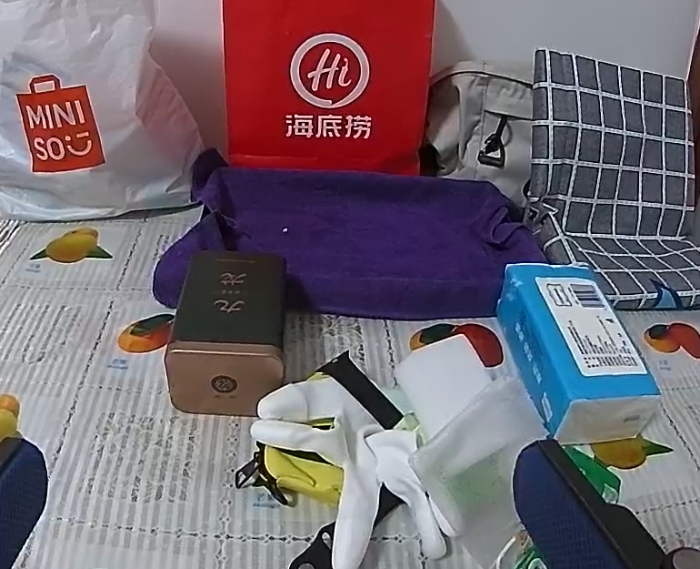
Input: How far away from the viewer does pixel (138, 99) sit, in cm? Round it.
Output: Somewhere near 49 cm.
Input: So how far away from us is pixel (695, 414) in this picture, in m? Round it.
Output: Close to 0.43 m.
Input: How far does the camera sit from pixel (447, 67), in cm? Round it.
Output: About 64 cm from the camera.
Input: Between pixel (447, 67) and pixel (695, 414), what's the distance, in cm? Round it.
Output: roughly 47 cm
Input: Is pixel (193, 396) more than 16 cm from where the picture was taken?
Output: Yes
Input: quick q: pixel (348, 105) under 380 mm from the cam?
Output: No
